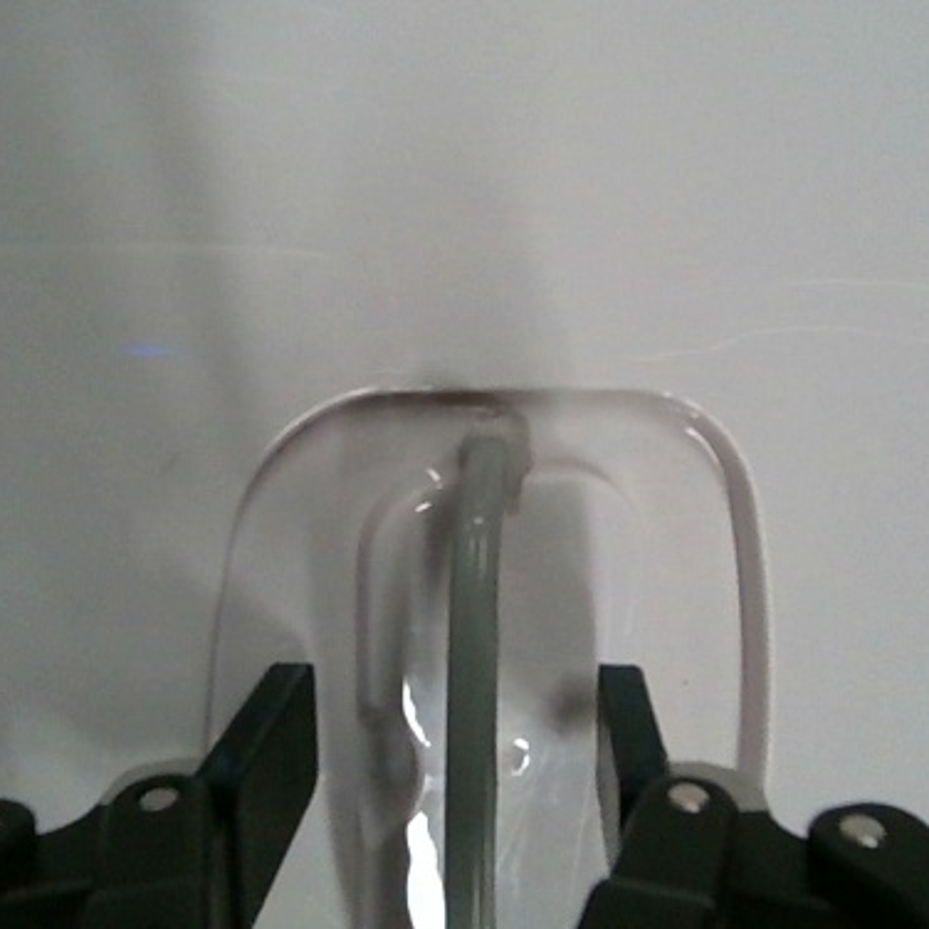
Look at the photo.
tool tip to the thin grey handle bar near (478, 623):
27 millimetres
